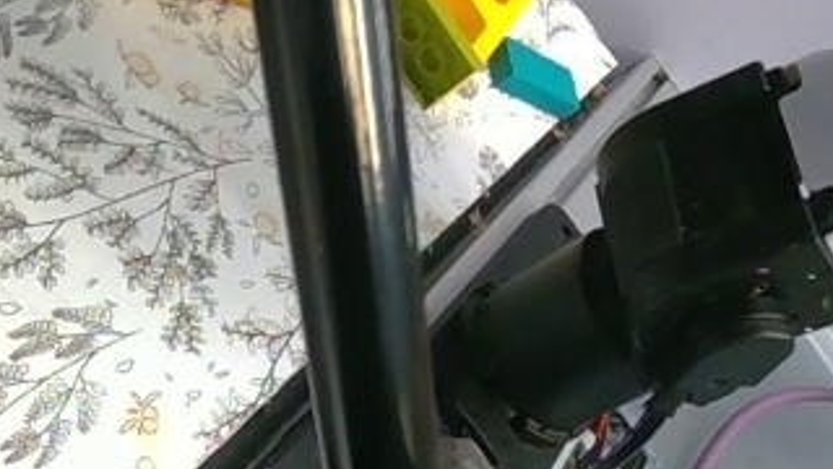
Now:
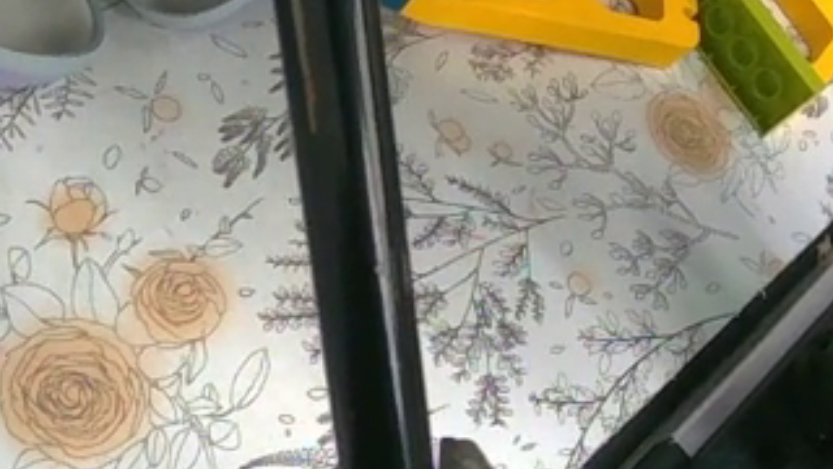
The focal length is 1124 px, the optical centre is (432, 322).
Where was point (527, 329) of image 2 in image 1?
[217, 262]
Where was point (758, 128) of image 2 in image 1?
[421, 101]
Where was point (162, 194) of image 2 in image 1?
out of view
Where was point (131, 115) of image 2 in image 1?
out of view
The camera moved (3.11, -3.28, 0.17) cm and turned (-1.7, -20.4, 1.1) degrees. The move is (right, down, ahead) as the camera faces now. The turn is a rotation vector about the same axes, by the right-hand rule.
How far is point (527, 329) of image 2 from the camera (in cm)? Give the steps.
Same point in image 1: (217, 262)
Lens distortion: small
Without the rotation = (217, 262) rotated by (1.7, 20.4, -1.1) degrees = (620, 229)
Shift in y = 229 - 329 = -100 px
Pixels from centre = 229 - 322 = -93 px
Depth = (focal length * move down - pixels from centre * move ahead) / shift = (1124 * (-3.28) - (-93) * 0.17) / (-100) = (-3686.72 - (-15.81)) / (-100) = -3670.91 / (-100) = 36.7 cm
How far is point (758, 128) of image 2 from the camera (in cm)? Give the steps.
Same point in image 1: (421, 101)
Lens distortion: small
Without the rotation = (421, 101) rotated by (1.7, 20.4, -1.1) degrees = (834, 47)
Shift in y = 47 - 128 = -81 px
Pixels from centre = 47 - 322 = -275 px
Depth = (focal length * move down - pixels from centre * move ahead) / shift = (1124 * (-3.28) - (-275) * 0.17) / (-81) = (-3686.72 - (-46.75)) / (-81) = -3639.97 / (-81) = 44.9 cm
